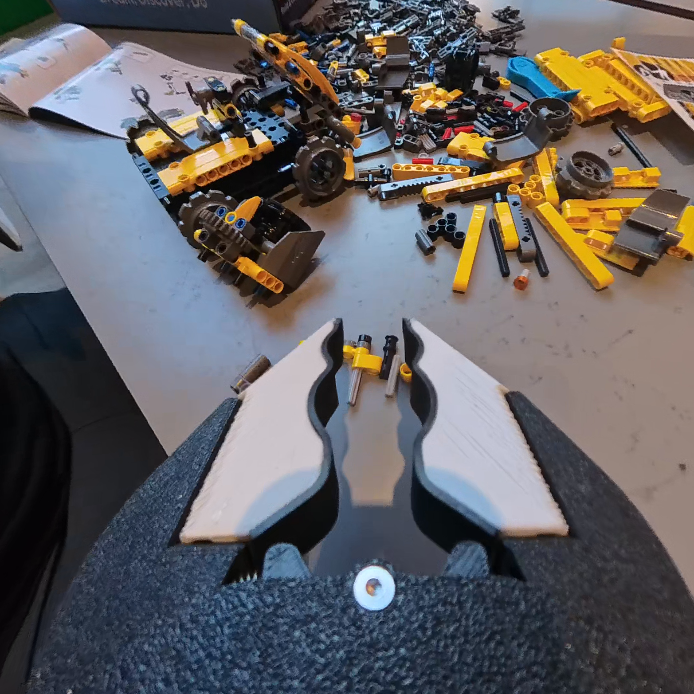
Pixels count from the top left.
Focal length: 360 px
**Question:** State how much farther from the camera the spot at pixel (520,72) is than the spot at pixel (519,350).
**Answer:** The spot at pixel (520,72) sits deeper in the scene than the spot at pixel (519,350), by 4.8 inches.

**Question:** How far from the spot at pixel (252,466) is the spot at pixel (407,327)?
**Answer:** As the crow flies, the spot at pixel (407,327) to the spot at pixel (252,466) is 3.1 inches.

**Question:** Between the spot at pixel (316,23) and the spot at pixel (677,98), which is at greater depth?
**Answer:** Depth comparison of the spot at pixel (316,23) and the spot at pixel (677,98): the farther is the spot at pixel (316,23).

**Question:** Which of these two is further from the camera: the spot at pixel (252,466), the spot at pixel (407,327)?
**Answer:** Of the spot at pixel (252,466) and the spot at pixel (407,327), the one farther from the camera is the spot at pixel (407,327).

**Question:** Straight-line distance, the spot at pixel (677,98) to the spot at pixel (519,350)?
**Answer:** The actual distance between the spot at pixel (677,98) and the spot at pixel (519,350) is close to 9.6 inches.

